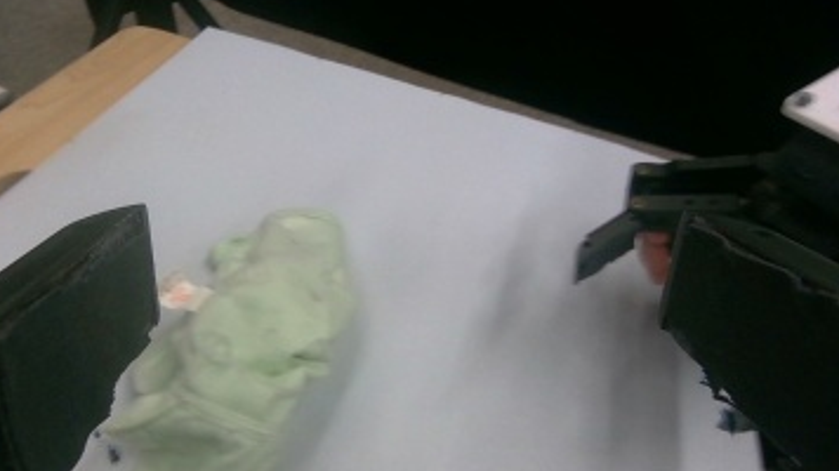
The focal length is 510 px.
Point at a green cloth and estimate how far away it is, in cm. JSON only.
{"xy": [222, 370], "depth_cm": 23.1}
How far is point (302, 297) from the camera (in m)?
0.267
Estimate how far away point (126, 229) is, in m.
0.081
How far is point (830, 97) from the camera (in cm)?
20.2
